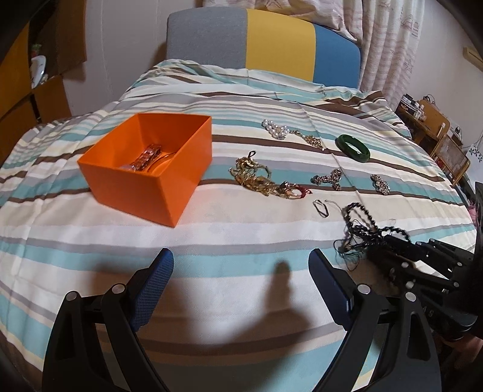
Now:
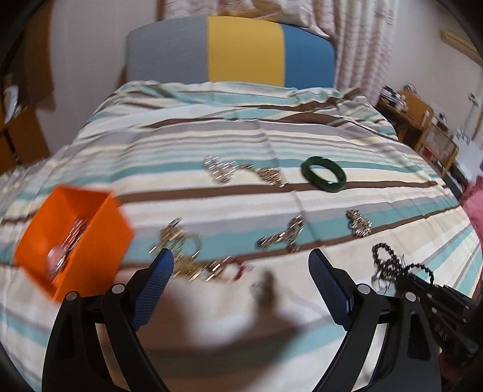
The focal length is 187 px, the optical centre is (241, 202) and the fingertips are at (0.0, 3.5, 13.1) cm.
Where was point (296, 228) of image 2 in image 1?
[337, 176]
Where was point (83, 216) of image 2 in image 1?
[157, 144]
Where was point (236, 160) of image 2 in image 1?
[287, 126]
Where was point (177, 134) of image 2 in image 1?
[234, 101]
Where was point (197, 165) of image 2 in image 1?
[257, 125]
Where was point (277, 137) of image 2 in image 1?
[315, 117]
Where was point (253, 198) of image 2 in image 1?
[304, 152]
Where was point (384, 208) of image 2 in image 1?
[398, 182]
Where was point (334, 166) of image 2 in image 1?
[361, 145]
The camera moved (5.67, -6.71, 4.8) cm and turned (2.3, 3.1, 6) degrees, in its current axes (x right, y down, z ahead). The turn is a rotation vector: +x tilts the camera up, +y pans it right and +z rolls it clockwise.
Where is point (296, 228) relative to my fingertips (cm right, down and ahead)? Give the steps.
In image 1: (337, 176)
Lens distortion: too large to triangulate
Depth ≈ 19.1 cm
Right of the camera ≈ 5.9 cm
Down from the camera ≈ 2.8 cm
Offset = (right, down, depth) - fingertips = (5.9, 2.8, 19.1) - (0.0, 3.5, 13.1) = (5.9, -0.7, 6.0) cm
Between the fingers? no
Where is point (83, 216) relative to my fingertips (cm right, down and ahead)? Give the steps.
In image 1: (157, 144)
Lens distortion: too large to triangulate
Depth ≈ 15.6 cm
Right of the camera ≈ -18.1 cm
Down from the camera ≈ 1.7 cm
Offset = (right, down, depth) - fingertips = (-18.1, 1.7, 15.6) - (0.0, 3.5, 13.1) = (-18.1, -1.8, 2.5) cm
Between the fingers? no
